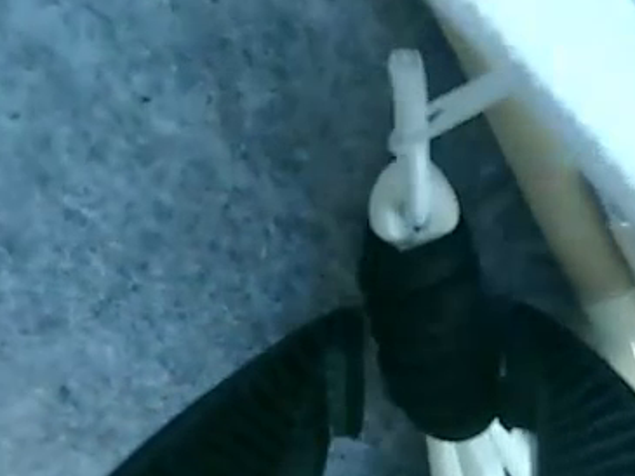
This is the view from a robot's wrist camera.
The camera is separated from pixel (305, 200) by 5 in.
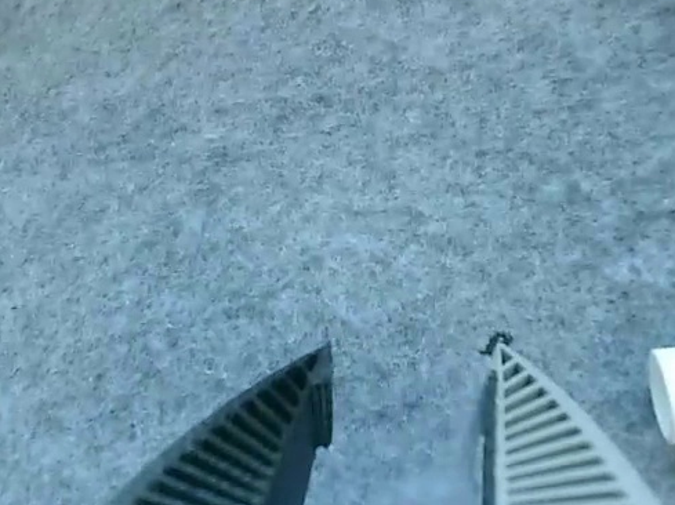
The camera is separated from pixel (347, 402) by 6 in.
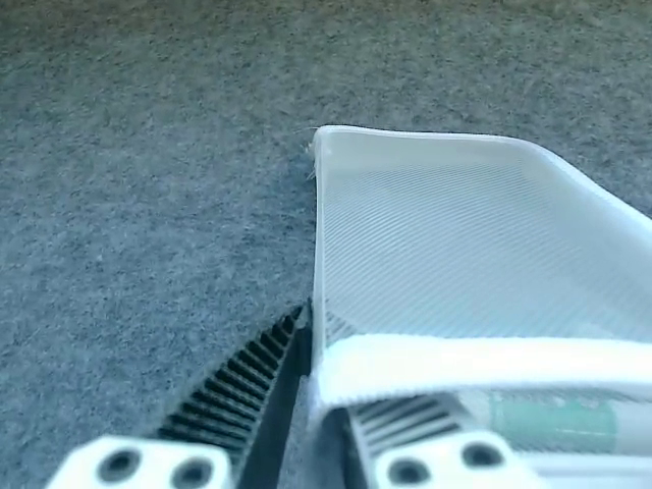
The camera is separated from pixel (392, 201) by 10 in.
